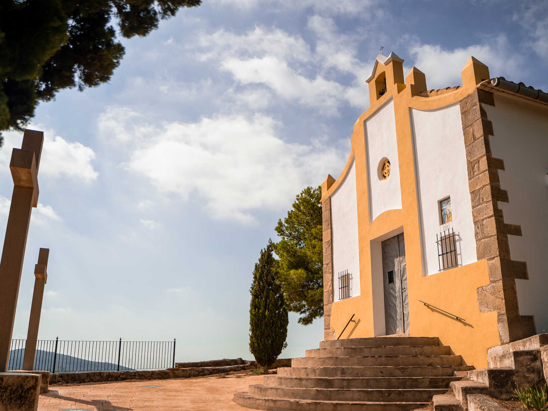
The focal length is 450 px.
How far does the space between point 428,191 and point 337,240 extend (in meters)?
3.77

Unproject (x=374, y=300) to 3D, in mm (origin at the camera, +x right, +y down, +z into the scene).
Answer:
(2333, 2203, 10334)

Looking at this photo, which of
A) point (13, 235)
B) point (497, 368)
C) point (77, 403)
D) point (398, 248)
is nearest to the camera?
point (13, 235)

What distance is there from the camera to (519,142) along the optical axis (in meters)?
8.36

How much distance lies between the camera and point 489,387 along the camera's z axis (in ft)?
19.0

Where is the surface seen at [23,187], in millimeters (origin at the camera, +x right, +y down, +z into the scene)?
(-2497, -179, 4546)

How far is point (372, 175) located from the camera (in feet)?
36.9

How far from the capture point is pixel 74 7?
4.46m

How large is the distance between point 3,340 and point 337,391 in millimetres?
4975

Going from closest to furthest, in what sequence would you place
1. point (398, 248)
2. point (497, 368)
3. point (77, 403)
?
point (497, 368) → point (77, 403) → point (398, 248)

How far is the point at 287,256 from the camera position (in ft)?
62.4

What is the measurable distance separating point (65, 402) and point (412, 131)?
868 centimetres

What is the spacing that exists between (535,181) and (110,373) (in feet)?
42.5

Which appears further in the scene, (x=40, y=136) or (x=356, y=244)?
(x=356, y=244)

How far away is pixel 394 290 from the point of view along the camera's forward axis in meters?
10.2

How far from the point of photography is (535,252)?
7.64 meters

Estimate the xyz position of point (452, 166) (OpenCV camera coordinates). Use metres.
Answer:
(3.49, -0.76, 8.69)

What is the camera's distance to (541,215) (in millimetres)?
8027

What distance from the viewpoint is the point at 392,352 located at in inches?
315

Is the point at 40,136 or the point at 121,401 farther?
the point at 121,401

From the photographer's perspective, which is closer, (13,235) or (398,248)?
(13,235)

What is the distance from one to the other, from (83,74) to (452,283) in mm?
6877

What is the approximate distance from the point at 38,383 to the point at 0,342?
22.3 inches
